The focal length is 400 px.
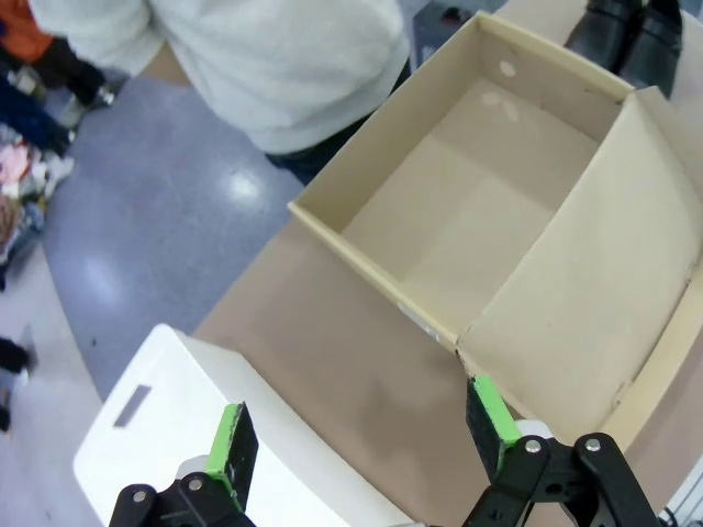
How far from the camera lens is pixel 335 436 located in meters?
0.433

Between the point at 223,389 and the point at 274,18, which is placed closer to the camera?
the point at 223,389

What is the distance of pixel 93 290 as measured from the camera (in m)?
2.015

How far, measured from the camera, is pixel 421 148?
1.639ft

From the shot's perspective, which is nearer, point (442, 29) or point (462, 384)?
point (462, 384)

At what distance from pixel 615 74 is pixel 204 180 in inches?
75.14

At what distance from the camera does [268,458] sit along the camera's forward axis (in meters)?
0.439

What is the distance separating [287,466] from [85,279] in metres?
2.385

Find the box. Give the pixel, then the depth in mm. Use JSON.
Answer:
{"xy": [494, 208], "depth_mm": 451}

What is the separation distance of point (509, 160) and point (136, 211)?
7.097 ft

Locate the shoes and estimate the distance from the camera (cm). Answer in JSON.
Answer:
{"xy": [631, 27], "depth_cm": 38.8}

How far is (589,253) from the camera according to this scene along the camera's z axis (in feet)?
1.029

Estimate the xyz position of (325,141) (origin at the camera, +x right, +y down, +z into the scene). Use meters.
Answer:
(-0.046, -0.223, 0.665)

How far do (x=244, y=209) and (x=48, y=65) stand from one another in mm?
2177

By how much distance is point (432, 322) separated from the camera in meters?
0.315

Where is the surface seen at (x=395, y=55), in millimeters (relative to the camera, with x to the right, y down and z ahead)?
(72, -355, 592)

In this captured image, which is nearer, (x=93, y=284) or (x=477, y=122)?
(x=477, y=122)

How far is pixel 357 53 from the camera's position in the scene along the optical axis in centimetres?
51.0

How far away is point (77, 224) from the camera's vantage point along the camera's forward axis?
88.80 inches
